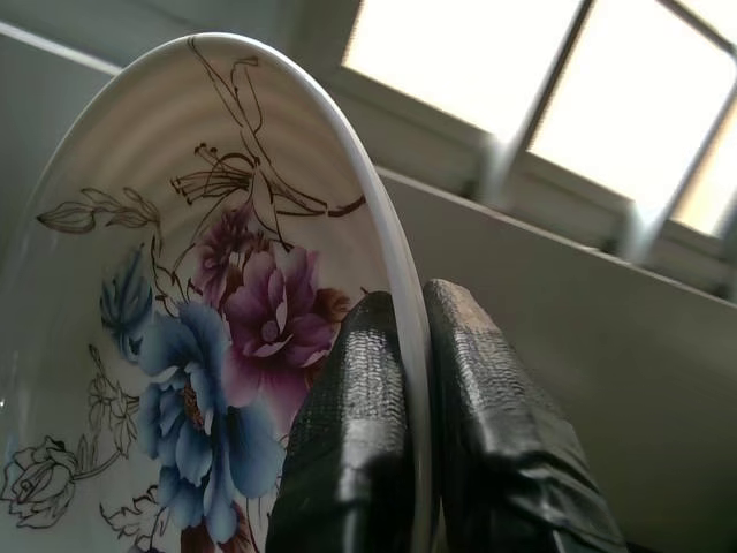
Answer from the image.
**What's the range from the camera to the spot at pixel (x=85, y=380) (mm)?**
Its depth is about 174 mm.

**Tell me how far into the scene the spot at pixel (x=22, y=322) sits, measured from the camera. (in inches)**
Its depth is about 7.1 in.

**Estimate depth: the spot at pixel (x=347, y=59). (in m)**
It's roughly 0.331 m from the lens.

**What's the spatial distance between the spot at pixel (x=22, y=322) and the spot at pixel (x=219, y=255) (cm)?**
It's about 9.5 cm.

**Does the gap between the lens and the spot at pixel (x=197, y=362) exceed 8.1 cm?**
yes

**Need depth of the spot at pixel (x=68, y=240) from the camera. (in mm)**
Its depth is about 175 mm.

